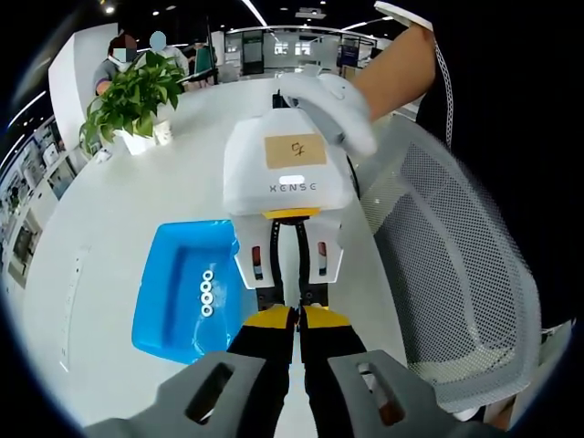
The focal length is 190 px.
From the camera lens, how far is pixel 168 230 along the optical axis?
219mm

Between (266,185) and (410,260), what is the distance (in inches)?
9.93

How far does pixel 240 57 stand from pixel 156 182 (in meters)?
5.40

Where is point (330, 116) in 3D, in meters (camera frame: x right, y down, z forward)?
(0.017, -0.050, 0.082)

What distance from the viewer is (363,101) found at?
0.08 m

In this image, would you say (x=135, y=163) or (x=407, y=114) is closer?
(x=135, y=163)

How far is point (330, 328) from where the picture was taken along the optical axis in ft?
0.26

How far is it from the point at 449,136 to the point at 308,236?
0.25 meters

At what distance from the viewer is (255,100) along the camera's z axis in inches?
29.94

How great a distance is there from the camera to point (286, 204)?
8.3 cm

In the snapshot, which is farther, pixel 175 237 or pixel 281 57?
pixel 281 57

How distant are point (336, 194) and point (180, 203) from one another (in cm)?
33.0

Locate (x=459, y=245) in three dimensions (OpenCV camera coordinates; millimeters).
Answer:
(203, 32, 173)

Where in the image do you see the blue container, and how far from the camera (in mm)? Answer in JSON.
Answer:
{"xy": [169, 275], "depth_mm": 214}

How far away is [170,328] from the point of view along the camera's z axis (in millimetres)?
173

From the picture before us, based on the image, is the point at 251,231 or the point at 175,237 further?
the point at 175,237

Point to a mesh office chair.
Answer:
[456,275]

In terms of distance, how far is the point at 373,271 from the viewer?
0.788ft

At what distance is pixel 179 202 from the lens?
0.32 m
